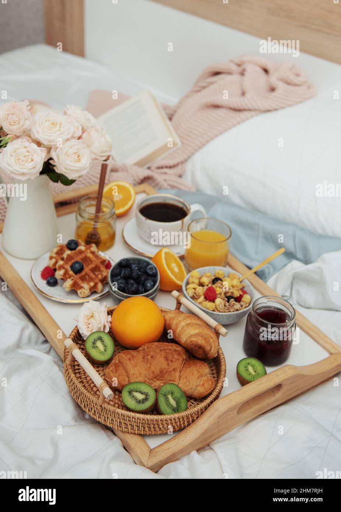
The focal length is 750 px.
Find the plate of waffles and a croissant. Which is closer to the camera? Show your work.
Plate of waffles: pixel (73, 273), depth ≈ 134.4 cm
Croissant: pixel (160, 369), depth ≈ 117.2 cm
Comparison: 117.2 < 134.4
Closer: croissant
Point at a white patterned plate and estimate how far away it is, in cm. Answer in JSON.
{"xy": [58, 287], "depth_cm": 136.7}
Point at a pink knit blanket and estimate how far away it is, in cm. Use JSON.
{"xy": [209, 113], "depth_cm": 181.9}
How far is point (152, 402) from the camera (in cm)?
113.5
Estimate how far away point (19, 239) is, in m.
1.423
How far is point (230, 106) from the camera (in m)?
1.773
